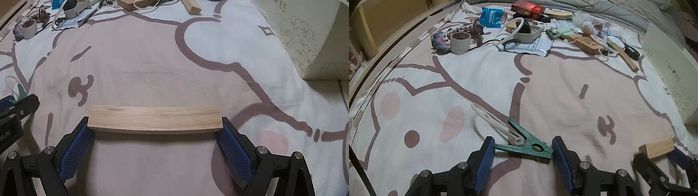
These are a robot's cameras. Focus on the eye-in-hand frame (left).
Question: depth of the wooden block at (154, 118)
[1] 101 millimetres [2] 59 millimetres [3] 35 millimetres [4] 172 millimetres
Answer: [1] 101 millimetres

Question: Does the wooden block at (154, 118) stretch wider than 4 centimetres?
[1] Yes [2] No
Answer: [2] No

